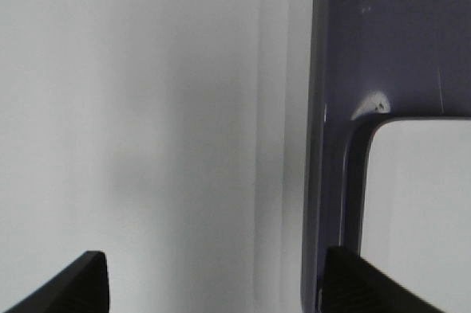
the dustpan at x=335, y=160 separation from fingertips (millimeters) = 163
